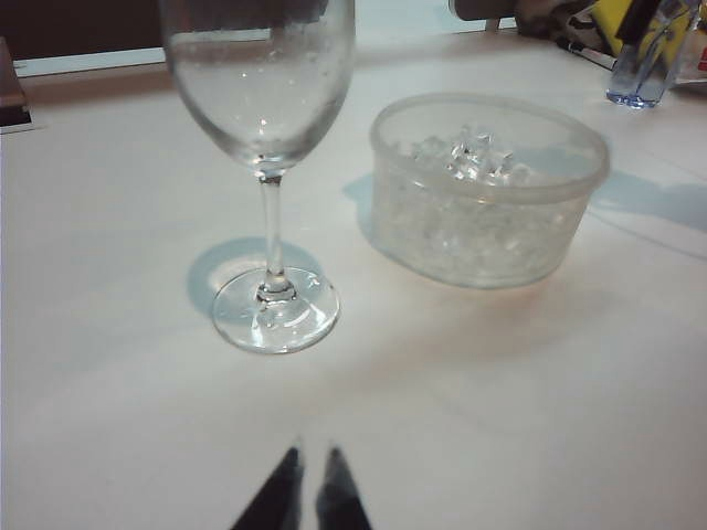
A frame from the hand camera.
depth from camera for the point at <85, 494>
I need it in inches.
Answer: It's roughly 8.0in from the lens.
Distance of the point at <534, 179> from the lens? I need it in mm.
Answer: Roughly 352mm from the viewpoint.
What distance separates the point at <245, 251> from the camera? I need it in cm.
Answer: 33.7cm from the camera.
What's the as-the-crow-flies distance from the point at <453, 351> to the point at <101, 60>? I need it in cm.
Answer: The distance is about 56.0cm.
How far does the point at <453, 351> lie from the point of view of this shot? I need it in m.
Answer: It's 0.277m away.
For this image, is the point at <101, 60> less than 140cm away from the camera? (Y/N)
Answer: Y.
